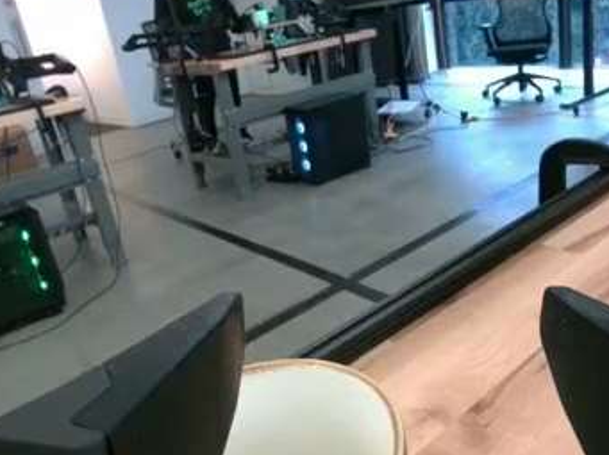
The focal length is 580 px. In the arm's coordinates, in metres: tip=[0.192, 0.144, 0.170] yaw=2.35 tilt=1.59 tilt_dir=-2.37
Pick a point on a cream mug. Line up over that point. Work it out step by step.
Cream mug: at (304, 445)
Spot straight below the gripper: below the image
Gap right in the image ~ -0.030 m
Gap up in the image ~ 0.055 m
Image right, in the arm's axes = (cos(yaw), sin(yaw)) = (cos(2.35), sin(2.35)) = (-0.703, 0.711)
Image up, in the arm's axes = (-sin(yaw), cos(yaw)) = (-0.711, -0.703)
Move = gap right * image right + gap up * image up = -0.030 * (-0.703, 0.711) + 0.055 * (-0.711, -0.703) = (-0.018, -0.060) m
Target = tip + move = (0.192, 0.144) + (-0.018, -0.060) = (0.174, 0.084) m
Length of the move = sqrt((-0.018)**2 + (-0.060)**2) = 0.063 m
Lined up before moving (within 0.02 m)? 0.063 >= 0.02, so no
